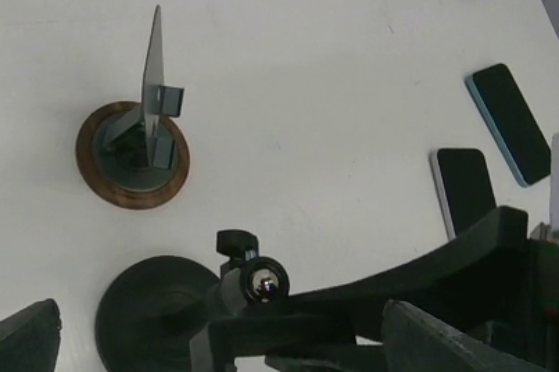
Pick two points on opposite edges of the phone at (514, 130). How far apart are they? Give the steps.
True size ≈ 14.3 cm
Opposite edges: (483, 69), (540, 179)
Size in the image = √((540 - 483)² + (179 - 69)²) = 124 px
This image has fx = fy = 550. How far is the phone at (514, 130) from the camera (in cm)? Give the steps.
Depth = focal length · true size / size in the image = 550 · 14.3 / 124 = 63.4 cm
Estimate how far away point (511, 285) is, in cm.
20.4
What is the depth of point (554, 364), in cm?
18.1
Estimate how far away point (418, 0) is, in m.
0.630
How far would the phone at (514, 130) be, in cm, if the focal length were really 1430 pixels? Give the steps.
Depth = focal length · true size / size in the image = 1430 · 14.3 / 124 = 164.9 cm
